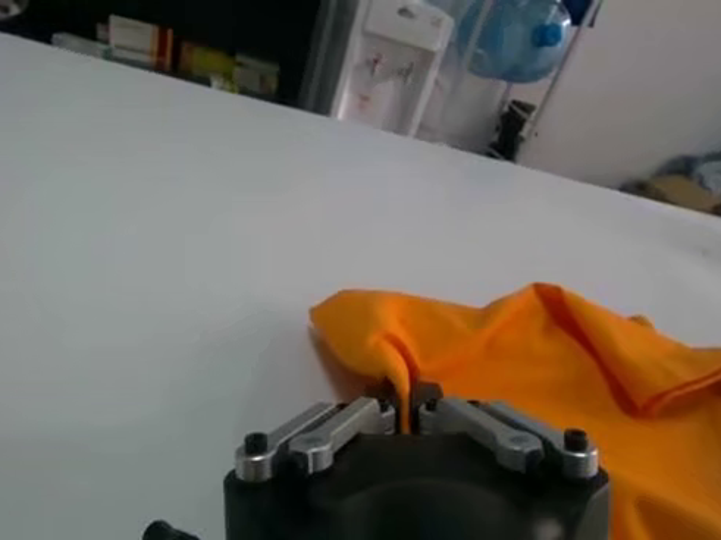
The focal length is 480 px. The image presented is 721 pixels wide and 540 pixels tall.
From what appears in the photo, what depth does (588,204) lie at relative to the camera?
0.63m

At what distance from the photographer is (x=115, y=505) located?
0.17m

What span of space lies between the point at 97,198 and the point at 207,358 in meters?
0.15

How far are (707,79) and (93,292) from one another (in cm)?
261.4

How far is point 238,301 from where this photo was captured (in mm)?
280

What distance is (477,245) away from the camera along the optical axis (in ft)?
1.41

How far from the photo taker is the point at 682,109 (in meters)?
2.15

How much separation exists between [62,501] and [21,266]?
0.14 meters

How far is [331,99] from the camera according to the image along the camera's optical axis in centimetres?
152.3

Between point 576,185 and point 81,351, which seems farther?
point 576,185

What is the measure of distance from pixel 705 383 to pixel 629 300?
14.5 centimetres

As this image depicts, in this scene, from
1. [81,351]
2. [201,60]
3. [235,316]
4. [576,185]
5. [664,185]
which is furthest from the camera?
[664,185]

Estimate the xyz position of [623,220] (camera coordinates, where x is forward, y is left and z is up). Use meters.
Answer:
(0.613, -0.342, 0.064)

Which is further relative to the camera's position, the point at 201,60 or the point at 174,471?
the point at 201,60

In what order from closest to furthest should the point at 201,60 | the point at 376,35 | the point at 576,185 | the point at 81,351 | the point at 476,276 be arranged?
the point at 81,351 → the point at 476,276 → the point at 576,185 → the point at 376,35 → the point at 201,60

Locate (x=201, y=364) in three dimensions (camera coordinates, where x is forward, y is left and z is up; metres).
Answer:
(0.236, 0.077, -0.046)

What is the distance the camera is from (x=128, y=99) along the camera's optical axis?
0.46 meters

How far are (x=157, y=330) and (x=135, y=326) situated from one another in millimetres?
11

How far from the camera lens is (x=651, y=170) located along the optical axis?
7.640ft

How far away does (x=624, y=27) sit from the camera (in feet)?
6.16

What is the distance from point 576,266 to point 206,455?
0.38 metres

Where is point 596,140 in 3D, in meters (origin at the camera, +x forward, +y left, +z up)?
(2.178, -1.090, 0.597)

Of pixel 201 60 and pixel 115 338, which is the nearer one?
pixel 115 338
